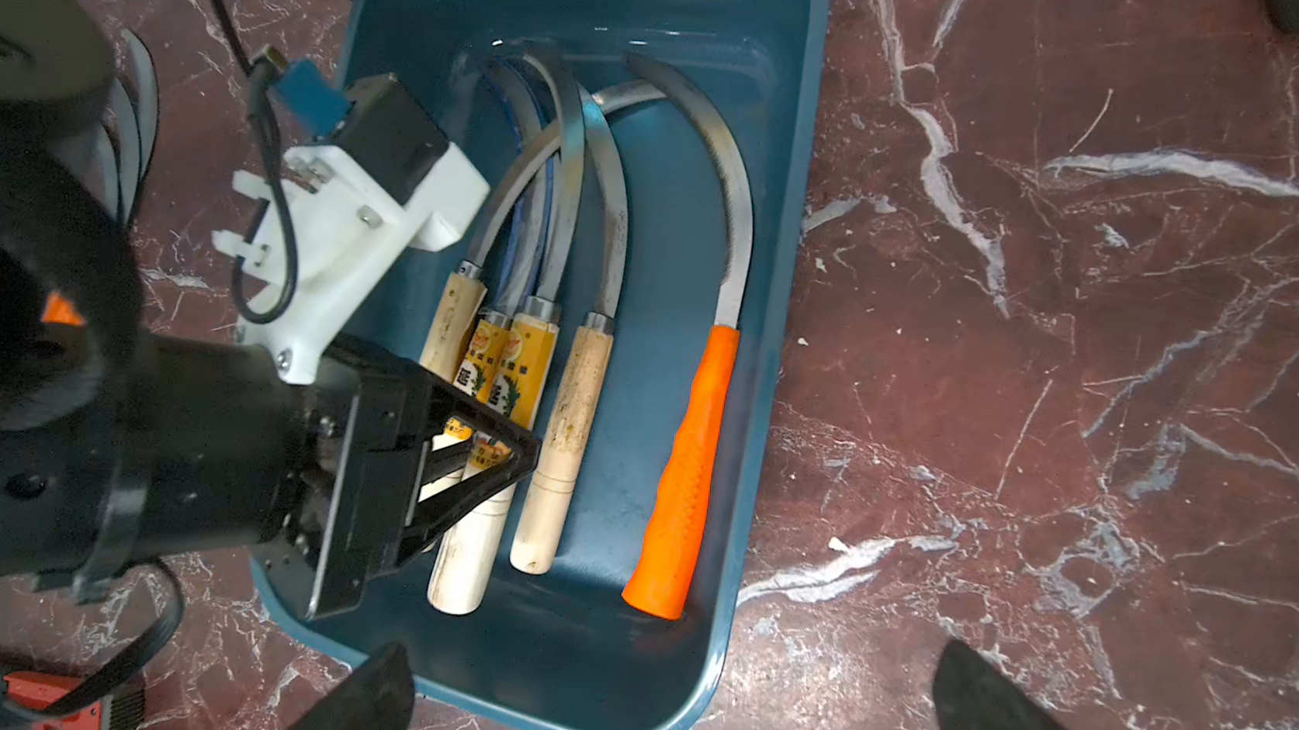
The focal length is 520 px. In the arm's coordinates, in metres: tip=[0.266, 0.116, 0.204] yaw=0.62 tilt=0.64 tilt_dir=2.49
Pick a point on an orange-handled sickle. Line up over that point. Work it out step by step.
Orange-handled sickle: pixel (659, 586)
Going straight down, the gripper lands at: (735, 549)
Offset right in the picture ≈ -0.045 m
Offset up in the picture ≈ -0.027 m
Picture right, in the arm's axes = (cos(yaw), sin(yaw)) = (cos(0.62), sin(0.62)) = (0.814, 0.581)
Picture up, in the arm's axes = (-sin(yaw), cos(yaw)) = (-0.581, 0.814)
Move = offset right · picture right + offset up · picture up = -0.045 · (0.814, 0.581) + (-0.027) · (-0.581, 0.814) = (-0.021, -0.048) m
Target = tip + move = (0.266, 0.116) + (-0.021, -0.048) = (0.245, 0.068) m
Distance to move = √((-0.021)² + (-0.048)²) = 0.052 m
Lined up to begin with (within 0.02 m)? 0.052 ≥ 0.02, so no
